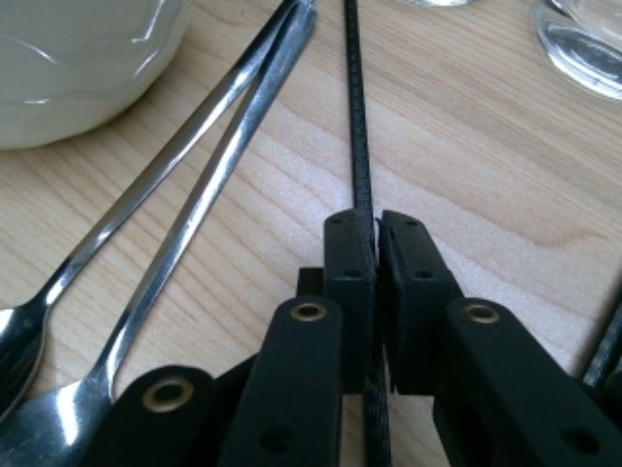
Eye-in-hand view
Question: Could you work out the distance between the thin black chopstick @ x=358, y=125 and the spot at pixel x=238, y=263, in inches? Answer in JSON.
Answer: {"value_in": 2.2}

Question: Looking at this photo, what's the depth of the thin black chopstick @ x=358, y=125, in inches? Answer in JSON.
Answer: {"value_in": 5.1}

Question: Give me the range from the camera to the spot at pixel x=238, y=263. Measure in inches. Answer in JSON.
Answer: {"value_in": 4.5}

Question: Quick one: depth of the spot at pixel x=469, y=205, in inches? Answer in JSON.
Answer: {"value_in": 4.7}

Question: I want to know how far the spot at pixel x=2, y=355 is from the camera. Measure in inches. Answer in JSON.
Answer: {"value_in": 4.0}

Question: Give an estimate of the distance between the spot at pixel x=271, y=144 and the spot at pixel x=2, y=355. Measure in inches. Answer in JSON.
Answer: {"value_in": 3.4}

Question: Estimate the distance between the camera and the spot at pixel x=271, y=144. Measure in inches. Answer in JSON.
Answer: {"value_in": 5.1}

